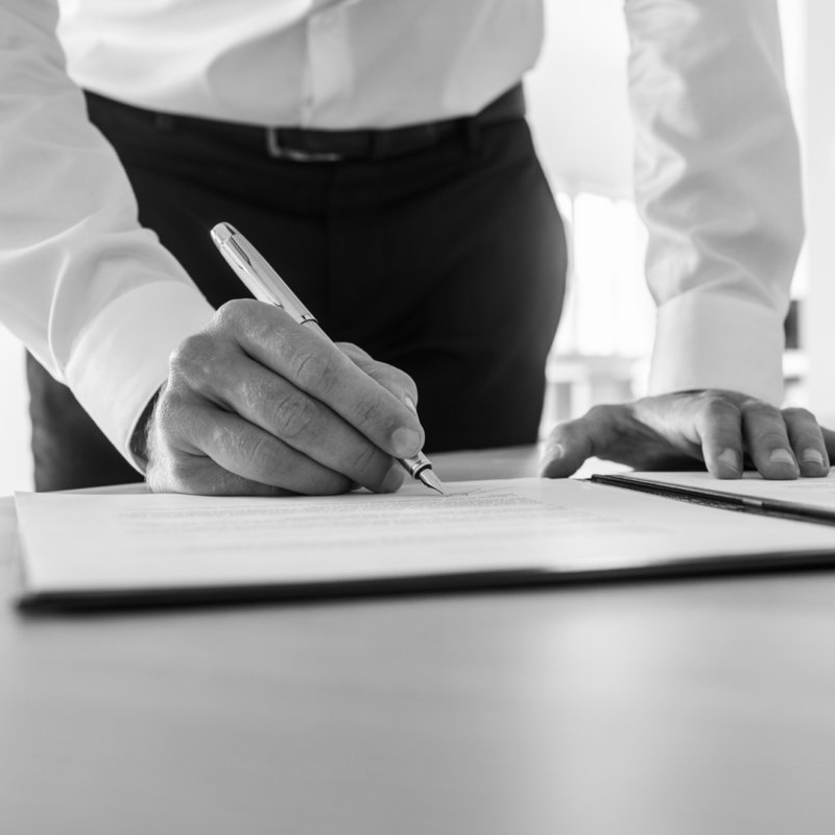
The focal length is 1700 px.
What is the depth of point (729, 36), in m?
1.053
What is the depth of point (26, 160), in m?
0.828
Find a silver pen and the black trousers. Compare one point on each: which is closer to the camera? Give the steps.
Silver pen: pixel (291, 308), depth ≈ 70.8 cm
Black trousers: pixel (357, 269), depth ≈ 106.0 cm
Comparison: 70.8 < 106.0
Closer to the camera: silver pen
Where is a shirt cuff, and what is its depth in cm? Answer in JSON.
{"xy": [133, 355], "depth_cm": 77.4}
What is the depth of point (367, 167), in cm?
105.9
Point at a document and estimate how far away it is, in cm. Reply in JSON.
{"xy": [402, 540], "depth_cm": 47.7}
